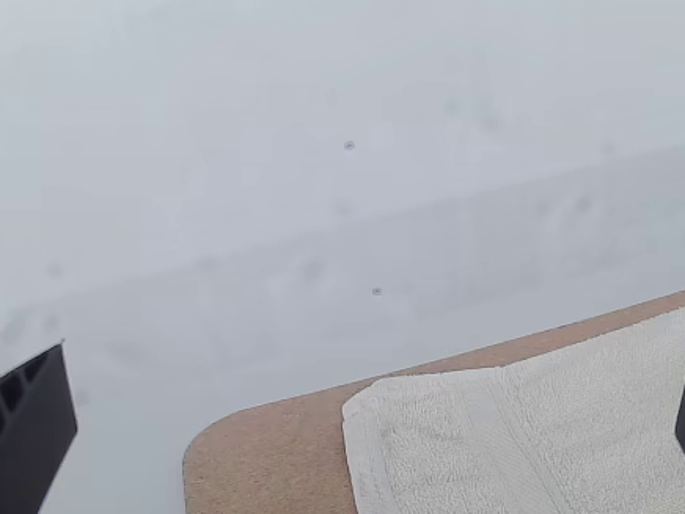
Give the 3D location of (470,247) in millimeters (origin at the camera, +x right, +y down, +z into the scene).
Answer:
(119, -9, 802)

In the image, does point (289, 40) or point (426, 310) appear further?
point (426, 310)

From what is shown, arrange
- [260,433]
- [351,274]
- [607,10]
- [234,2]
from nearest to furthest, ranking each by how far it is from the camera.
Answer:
1. [260,433]
2. [234,2]
3. [607,10]
4. [351,274]

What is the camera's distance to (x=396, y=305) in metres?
0.814

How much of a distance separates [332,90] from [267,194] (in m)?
0.105

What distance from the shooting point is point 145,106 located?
0.685m

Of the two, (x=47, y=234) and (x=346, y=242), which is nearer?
(x=47, y=234)

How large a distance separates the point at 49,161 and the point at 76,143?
2.8 cm

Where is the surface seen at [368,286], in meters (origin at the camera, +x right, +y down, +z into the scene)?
(0.024, 0.027, 0.799)

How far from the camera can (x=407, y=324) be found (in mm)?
825

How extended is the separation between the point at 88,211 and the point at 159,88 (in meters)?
0.124

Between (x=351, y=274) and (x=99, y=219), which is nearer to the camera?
(x=99, y=219)

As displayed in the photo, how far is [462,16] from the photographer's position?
700 mm

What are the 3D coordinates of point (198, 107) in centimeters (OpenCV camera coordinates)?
(-11.8, -12.3, 69.5)

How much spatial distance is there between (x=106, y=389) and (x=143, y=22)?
0.349 metres

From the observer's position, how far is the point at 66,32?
64.3 cm

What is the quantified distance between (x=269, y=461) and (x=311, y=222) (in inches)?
14.27

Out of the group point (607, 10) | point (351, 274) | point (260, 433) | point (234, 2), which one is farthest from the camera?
point (351, 274)

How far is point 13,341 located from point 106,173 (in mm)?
192

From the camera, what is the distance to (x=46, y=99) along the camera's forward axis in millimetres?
664

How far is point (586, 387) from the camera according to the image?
1.390ft

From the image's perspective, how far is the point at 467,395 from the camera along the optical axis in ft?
1.436

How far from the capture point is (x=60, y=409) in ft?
0.416
